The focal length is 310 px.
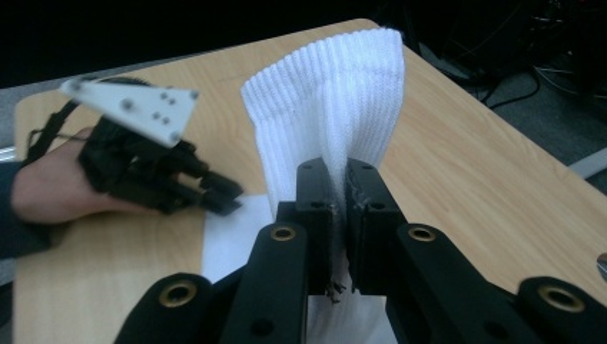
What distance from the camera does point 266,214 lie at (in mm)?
327

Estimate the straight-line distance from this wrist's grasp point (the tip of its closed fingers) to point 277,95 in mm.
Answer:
40

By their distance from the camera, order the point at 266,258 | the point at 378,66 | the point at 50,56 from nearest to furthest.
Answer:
the point at 266,258
the point at 378,66
the point at 50,56

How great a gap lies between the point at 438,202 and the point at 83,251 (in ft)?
1.22

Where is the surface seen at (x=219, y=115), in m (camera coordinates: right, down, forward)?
(-0.114, -0.077, 0.426)

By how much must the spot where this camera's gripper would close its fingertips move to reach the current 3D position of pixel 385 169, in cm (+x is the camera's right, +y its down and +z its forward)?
(9.2, -0.9, 26.8)

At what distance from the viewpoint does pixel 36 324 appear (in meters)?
0.26

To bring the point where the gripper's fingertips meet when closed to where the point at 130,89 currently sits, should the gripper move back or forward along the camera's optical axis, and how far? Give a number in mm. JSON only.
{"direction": "forward", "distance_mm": 95}

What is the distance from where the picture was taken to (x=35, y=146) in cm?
26.7

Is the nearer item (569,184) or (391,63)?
(391,63)

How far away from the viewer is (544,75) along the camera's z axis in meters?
1.55

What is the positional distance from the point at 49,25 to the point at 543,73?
6.430 feet

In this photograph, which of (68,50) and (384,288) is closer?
(384,288)

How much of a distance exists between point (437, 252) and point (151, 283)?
0.29 m

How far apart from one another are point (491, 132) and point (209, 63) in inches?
17.27

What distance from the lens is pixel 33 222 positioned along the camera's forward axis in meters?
0.27

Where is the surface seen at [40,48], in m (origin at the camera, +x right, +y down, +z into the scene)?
(-0.496, -0.234, 0.585)

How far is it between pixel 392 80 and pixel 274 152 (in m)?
0.05

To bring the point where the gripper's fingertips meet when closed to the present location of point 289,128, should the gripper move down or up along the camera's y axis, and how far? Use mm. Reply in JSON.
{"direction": "up", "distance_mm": 23}

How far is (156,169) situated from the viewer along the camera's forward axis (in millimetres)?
274

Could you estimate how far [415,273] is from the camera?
6.0cm

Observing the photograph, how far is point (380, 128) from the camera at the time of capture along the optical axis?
0.11 m

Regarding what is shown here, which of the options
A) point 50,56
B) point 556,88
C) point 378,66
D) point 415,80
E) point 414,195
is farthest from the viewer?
point 556,88

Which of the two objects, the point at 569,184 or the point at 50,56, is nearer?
the point at 569,184

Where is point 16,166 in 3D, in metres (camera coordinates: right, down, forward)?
(-0.243, -0.004, 0.262)

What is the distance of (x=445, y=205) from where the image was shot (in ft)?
1.15

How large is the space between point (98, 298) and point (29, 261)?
81 mm
